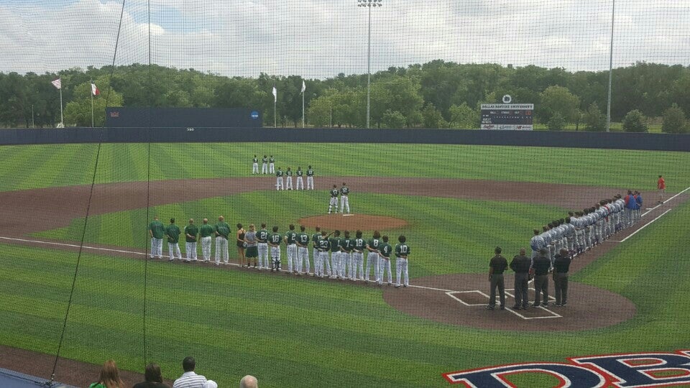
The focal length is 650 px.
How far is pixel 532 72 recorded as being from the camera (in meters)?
32.7

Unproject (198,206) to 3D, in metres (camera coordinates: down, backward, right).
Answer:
(0.53, -27.25, -6.16)

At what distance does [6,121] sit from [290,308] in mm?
39399

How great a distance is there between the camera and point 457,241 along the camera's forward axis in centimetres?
2053

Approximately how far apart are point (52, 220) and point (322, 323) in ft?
52.7

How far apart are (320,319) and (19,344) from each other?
5381 mm

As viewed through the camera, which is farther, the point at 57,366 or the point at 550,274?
the point at 550,274

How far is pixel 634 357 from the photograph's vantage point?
10.8m

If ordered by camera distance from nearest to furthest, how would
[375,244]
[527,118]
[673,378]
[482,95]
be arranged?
[673,378]
[375,244]
[482,95]
[527,118]

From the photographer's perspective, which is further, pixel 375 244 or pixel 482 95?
pixel 482 95

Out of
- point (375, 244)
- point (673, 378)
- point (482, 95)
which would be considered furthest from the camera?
point (482, 95)

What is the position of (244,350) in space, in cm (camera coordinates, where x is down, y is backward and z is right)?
(261, -1080, -169)

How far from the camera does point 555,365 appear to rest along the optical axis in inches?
409

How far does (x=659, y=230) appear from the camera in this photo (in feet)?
74.3

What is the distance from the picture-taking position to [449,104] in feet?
121

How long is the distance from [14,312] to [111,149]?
41260mm

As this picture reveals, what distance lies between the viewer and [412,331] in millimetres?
11953

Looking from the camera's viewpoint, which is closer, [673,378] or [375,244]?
[673,378]

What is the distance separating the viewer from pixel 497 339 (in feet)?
38.2

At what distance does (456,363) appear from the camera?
34.4 ft

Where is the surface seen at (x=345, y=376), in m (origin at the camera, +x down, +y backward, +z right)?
(2.80, -9.88, 0.01)

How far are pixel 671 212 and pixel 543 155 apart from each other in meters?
22.6

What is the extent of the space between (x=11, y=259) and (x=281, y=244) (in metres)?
7.49
